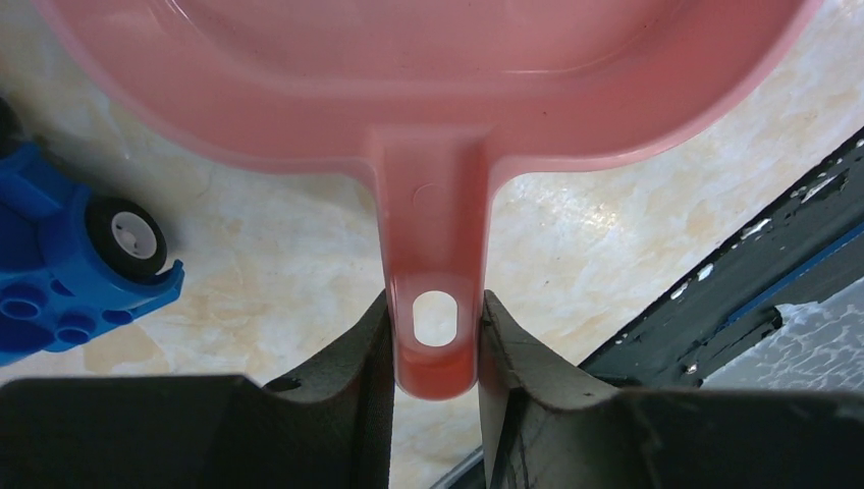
| distance from fingertips to the pink dustpan at pixel (430, 97) | 6.7 cm |
| end effector lateral offset to the blue toy car at pixel (82, 239) | left 9.0 cm |
